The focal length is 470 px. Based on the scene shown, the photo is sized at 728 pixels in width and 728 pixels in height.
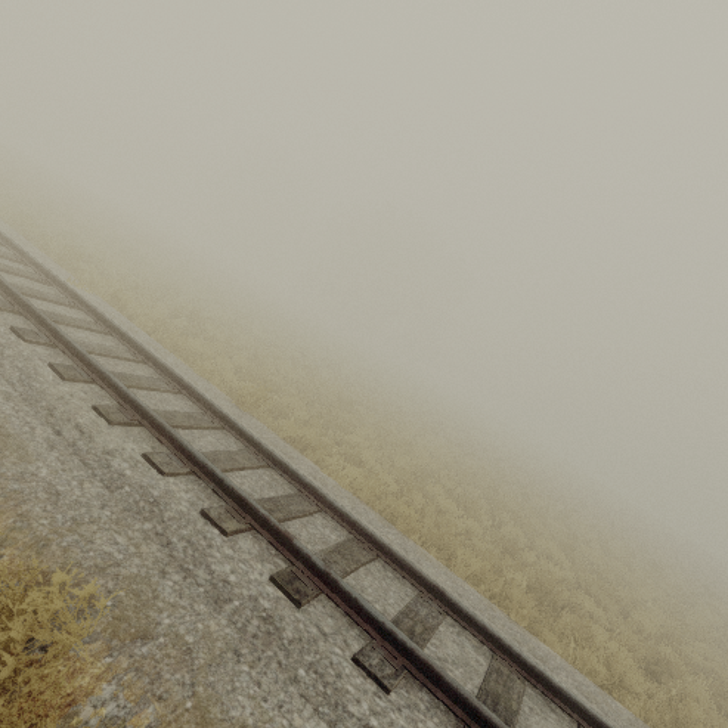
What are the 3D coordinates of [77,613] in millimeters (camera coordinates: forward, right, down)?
(3658, -2083, 1824)

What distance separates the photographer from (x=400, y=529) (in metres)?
8.36

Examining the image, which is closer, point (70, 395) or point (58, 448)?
point (58, 448)

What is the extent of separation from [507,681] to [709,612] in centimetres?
1564

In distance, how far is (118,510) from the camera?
4.85m

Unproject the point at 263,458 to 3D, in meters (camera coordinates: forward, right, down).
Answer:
(7.33, -1.50, 1.43)

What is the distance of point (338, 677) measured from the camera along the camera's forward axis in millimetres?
4072

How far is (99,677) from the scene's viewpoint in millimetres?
3364

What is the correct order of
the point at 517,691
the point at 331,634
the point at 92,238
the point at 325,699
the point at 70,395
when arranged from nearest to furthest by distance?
the point at 325,699
the point at 331,634
the point at 517,691
the point at 70,395
the point at 92,238

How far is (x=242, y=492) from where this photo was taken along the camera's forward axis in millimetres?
5636

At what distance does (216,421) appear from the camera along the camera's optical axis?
776 cm

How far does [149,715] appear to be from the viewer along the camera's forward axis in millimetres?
3237

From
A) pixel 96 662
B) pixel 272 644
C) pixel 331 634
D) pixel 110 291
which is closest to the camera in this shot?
pixel 96 662

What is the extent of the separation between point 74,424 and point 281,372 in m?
10.1

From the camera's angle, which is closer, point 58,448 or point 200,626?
point 200,626

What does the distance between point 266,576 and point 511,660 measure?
3.13m

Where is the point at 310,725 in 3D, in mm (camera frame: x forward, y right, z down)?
(3658, -386, 2718)

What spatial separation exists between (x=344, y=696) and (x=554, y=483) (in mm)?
27553

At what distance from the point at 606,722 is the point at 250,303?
90.0 feet

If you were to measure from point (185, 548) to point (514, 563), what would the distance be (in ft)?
24.4

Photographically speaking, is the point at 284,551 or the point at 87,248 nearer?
the point at 284,551
